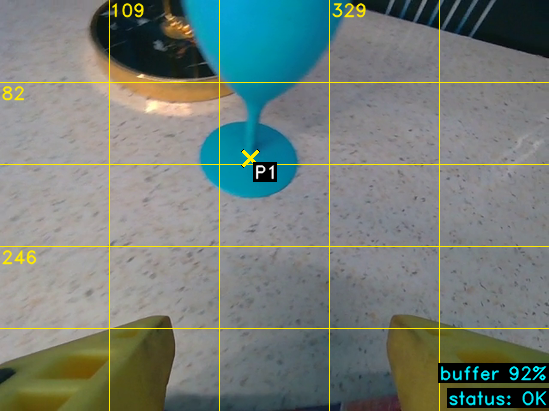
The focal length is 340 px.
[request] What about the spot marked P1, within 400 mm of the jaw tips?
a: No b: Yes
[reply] b
